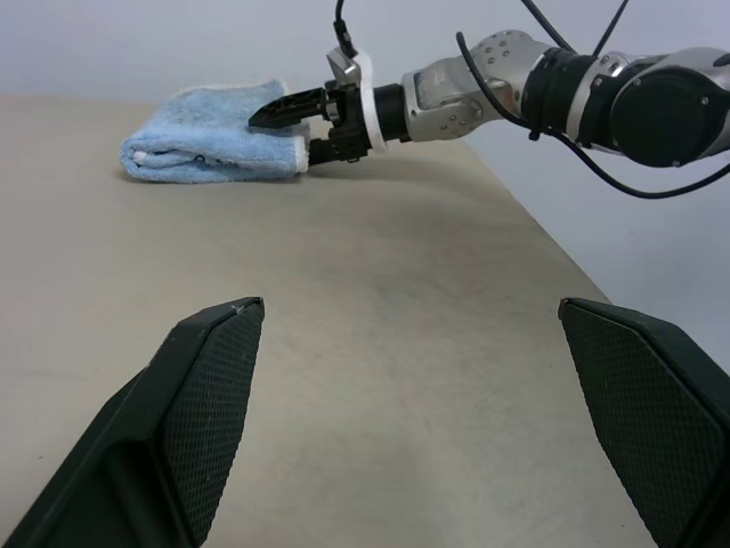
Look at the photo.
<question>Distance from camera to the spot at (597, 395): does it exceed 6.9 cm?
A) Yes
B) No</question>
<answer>A</answer>
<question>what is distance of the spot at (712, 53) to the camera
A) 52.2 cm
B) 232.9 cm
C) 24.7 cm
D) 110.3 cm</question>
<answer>C</answer>
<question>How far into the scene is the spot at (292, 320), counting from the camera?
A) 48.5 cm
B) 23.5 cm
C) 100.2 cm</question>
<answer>B</answer>
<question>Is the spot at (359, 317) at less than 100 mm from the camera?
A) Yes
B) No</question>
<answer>B</answer>
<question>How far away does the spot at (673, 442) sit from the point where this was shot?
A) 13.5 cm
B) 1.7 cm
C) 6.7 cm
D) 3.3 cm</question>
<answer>C</answer>
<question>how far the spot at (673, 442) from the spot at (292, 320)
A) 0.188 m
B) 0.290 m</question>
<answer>A</answer>
